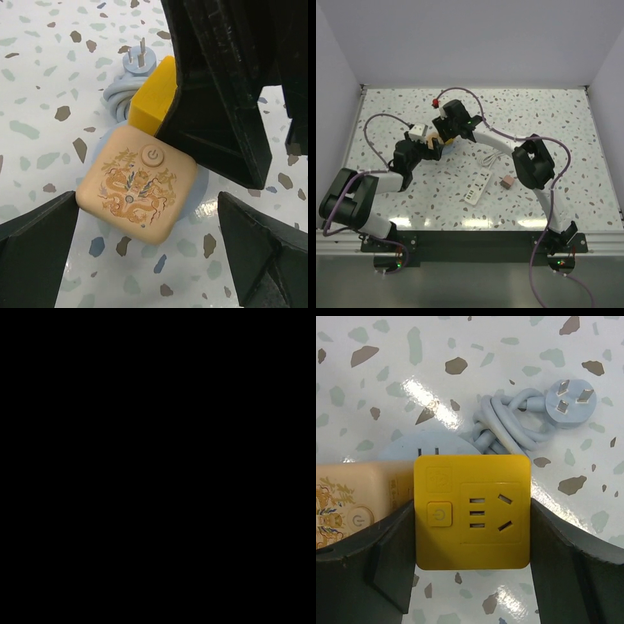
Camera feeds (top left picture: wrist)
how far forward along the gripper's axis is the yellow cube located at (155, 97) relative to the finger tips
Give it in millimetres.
Approximately 58 millimetres.
